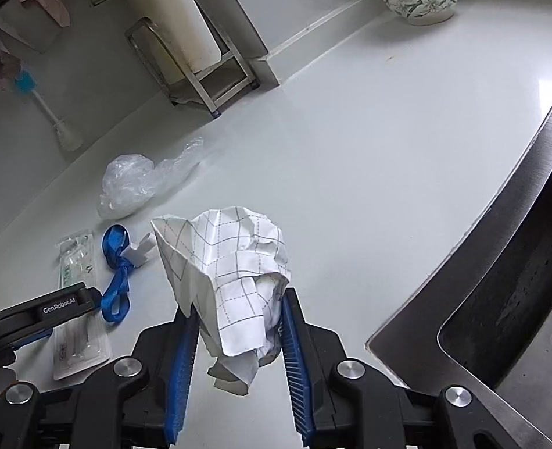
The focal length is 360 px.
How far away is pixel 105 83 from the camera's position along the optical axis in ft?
1.81

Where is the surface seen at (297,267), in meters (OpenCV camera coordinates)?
(0.013, 0.026, 0.214)

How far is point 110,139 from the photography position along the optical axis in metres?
0.59

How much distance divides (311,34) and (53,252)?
467 millimetres

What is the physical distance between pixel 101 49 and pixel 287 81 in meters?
0.35

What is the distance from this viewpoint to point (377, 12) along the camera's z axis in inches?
18.34

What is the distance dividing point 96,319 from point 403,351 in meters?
0.24

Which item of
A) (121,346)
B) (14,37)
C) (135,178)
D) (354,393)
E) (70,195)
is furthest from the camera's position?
(70,195)

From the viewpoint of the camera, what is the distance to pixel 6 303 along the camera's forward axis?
39.6 cm

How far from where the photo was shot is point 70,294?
210 millimetres

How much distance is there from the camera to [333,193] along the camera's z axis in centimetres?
24.5

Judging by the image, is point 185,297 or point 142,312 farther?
point 142,312

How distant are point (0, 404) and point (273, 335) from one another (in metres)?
0.08

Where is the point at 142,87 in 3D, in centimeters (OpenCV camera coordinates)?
(-24.1, -25.2, 58.9)

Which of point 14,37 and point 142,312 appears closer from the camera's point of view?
point 142,312

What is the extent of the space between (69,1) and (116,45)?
0.408 ft

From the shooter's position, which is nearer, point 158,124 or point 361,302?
point 361,302

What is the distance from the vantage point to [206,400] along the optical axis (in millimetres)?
175

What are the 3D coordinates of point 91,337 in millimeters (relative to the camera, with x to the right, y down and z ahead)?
(-149, 94, 255)

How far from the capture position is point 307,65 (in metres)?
0.44

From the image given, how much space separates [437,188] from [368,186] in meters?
0.05

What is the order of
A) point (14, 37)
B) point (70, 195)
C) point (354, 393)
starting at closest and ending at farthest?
point (354, 393), point (14, 37), point (70, 195)

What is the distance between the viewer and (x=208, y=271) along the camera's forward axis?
0.10 meters
